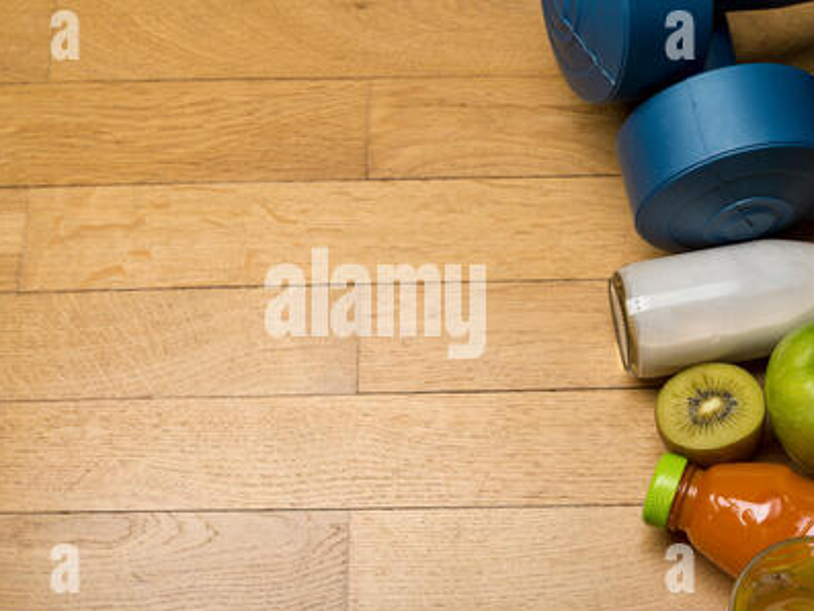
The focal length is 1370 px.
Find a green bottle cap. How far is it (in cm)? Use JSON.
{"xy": [663, 489], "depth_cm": 63.3}
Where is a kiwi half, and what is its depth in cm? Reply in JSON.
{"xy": [712, 415], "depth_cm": 64.1}
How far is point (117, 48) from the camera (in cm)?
77.2
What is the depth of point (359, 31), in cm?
76.3
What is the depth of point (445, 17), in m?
0.761
